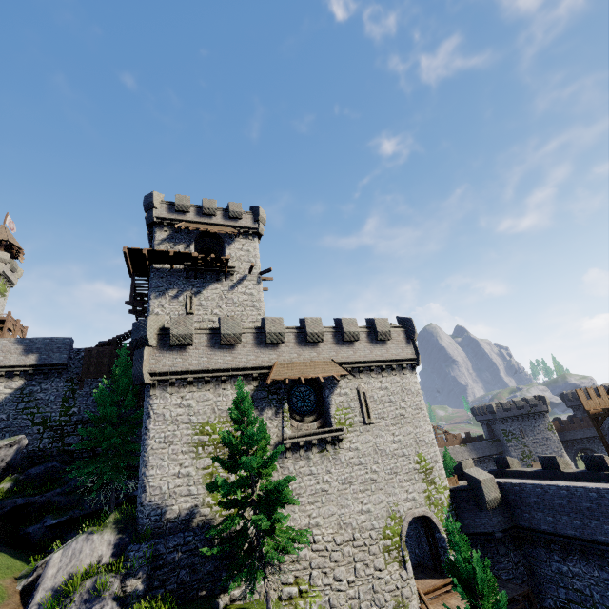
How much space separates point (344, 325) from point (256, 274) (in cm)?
1132

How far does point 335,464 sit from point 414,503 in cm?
606

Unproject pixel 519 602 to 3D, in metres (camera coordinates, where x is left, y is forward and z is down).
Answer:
(-11.73, 16.64, 16.30)

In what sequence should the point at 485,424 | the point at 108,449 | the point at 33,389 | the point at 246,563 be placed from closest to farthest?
the point at 246,563
the point at 108,449
the point at 33,389
the point at 485,424

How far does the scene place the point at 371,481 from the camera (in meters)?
19.8

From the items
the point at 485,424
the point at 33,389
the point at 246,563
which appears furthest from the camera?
the point at 485,424

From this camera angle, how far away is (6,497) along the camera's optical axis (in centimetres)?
2073

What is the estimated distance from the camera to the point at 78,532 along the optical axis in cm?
1930

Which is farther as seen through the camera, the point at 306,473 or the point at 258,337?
the point at 258,337

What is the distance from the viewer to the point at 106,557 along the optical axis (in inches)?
552

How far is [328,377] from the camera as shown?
2192 cm

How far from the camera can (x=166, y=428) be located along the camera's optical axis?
56.3 ft

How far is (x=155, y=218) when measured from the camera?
28391 mm

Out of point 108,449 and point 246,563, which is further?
point 108,449

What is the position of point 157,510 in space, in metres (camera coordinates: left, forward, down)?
(7.48, 15.50, 10.49)

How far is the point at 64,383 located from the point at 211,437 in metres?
18.8

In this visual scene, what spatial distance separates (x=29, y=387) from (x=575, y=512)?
40.5 metres

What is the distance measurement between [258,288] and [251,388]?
39.2ft

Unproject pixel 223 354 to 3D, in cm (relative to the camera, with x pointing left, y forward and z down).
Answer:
(525, 1966, 322)

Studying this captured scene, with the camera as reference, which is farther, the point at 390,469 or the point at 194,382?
the point at 390,469

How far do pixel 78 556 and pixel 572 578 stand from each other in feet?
87.3

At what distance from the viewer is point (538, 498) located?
19109mm

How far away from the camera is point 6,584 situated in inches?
548
